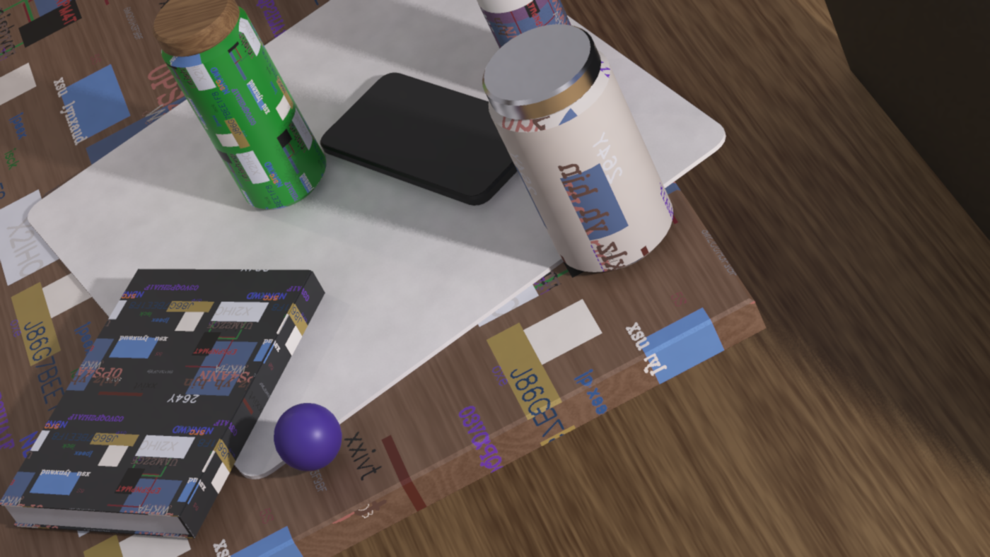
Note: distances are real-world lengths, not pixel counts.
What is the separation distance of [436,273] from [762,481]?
847mm

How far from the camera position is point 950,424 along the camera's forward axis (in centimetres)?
240.5

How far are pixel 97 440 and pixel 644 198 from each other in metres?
0.365

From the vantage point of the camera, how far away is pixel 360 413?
159.9 cm

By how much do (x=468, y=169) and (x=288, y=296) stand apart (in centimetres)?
14.4

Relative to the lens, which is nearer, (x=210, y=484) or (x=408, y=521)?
(x=210, y=484)

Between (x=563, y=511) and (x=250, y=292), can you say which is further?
(x=563, y=511)

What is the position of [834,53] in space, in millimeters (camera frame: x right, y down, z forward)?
(359, -238, 2838)

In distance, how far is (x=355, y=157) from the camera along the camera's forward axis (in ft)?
5.791

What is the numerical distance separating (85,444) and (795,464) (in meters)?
0.962

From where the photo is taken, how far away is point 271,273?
66.43 inches

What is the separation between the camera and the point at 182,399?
163.2cm

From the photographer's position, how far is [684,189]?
2771 millimetres

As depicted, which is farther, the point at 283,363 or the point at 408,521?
the point at 408,521

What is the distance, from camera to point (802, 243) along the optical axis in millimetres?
2646

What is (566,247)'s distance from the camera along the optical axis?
1.594m

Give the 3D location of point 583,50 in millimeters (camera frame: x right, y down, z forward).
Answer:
(51, -130, 1528)

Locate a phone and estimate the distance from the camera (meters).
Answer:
[424,138], 1.750 meters
